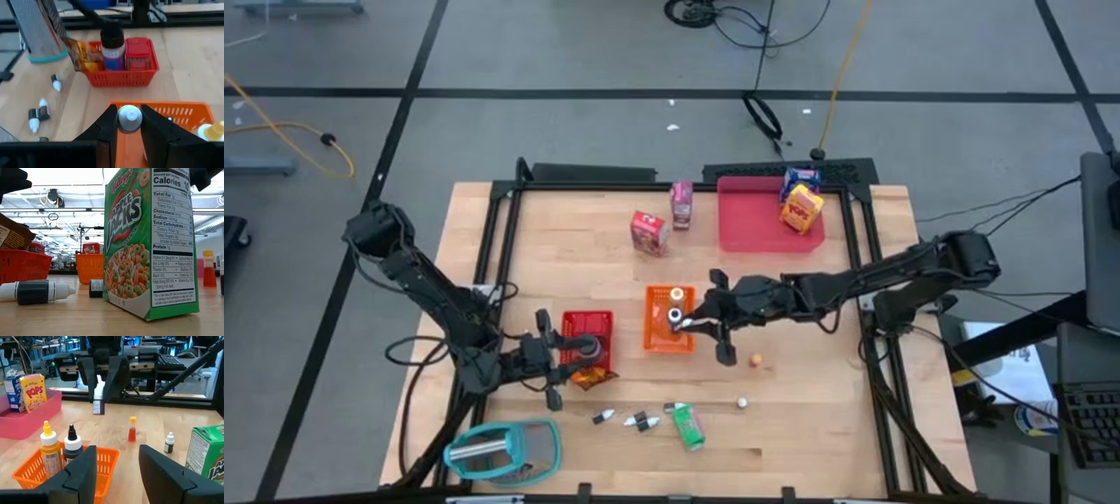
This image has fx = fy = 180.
The distance of pixel column 223, row 398 from the yellow-capped bottle located at column 50, row 449 is about 59 centimetres.
Of the yellow-capped bottle located at column 50, row 449 and pixel column 215, row 487, the camera is farther from the yellow-capped bottle located at column 50, row 449.
The distance of the dark white-tipped bottle located at column 73, row 445 from pixel column 215, row 487 is about 25 centimetres.
The distance from pixel column 146, row 354 to pixel column 19, row 362 is 517 centimetres.
The distance from the camera to the dark white-tipped bottle located at column 73, row 445 is 29 centimetres.
Pixel column 43, row 420 and pixel column 139, row 493 are 37 centimetres apart.
Pixel column 139, row 493 lies at roughly 32 centimetres from the camera.
From the camera's viewpoint, the farther of pixel column 19, row 362 and pixel column 138, row 503 is pixel column 19, row 362.
